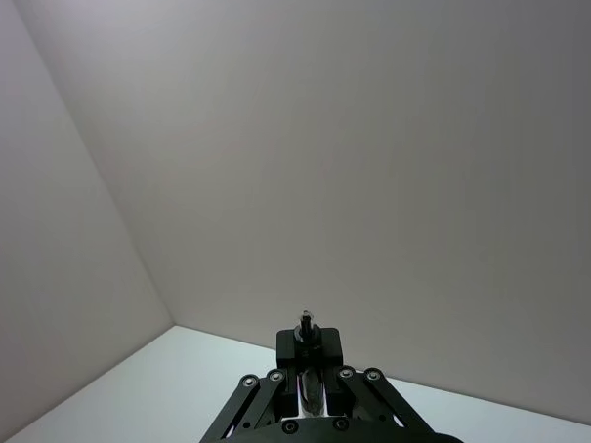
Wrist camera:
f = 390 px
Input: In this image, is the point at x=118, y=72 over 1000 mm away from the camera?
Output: No
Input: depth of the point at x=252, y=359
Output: 696 mm
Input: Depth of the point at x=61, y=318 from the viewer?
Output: 761 mm
